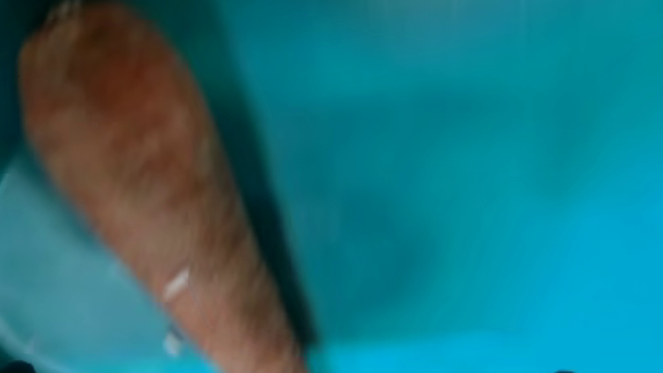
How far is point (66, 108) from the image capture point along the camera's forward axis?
0.233 feet

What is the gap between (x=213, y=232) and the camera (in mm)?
86

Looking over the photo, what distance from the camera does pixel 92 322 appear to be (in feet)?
0.398

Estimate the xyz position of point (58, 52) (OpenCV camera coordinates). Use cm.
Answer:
(-3.7, -1.8, 7.0)

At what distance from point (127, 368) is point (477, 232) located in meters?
0.095

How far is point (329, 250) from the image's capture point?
12.3cm

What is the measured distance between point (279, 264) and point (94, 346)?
0.052 meters

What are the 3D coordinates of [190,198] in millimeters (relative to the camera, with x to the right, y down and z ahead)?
(-22, 2, 81)

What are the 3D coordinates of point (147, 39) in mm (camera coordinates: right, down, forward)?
(-27, -21, 75)

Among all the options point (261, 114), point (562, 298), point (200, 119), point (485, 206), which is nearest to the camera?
point (200, 119)

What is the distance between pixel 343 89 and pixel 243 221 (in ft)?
0.106

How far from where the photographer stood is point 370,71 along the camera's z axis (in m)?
0.103

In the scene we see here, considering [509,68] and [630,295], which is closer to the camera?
[509,68]

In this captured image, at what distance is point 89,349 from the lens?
0.125m

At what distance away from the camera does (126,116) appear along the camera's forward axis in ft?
0.237

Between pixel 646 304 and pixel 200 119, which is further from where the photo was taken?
pixel 646 304

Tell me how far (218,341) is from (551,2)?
0.092m

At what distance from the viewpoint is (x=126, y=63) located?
72mm

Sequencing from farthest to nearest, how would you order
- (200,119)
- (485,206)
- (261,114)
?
1. (485,206)
2. (261,114)
3. (200,119)

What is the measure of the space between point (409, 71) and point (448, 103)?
0.45 inches

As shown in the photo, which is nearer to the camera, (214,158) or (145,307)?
(214,158)

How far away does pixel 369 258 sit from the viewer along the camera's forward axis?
0.126 metres

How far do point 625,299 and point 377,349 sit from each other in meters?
0.071
